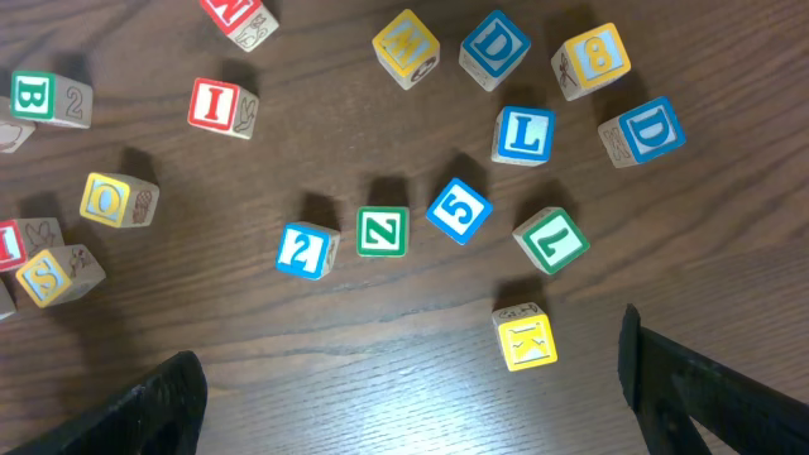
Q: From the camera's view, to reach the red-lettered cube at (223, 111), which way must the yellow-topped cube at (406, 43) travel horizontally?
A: Left.
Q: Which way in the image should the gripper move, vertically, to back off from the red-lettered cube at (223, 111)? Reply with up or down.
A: Down.
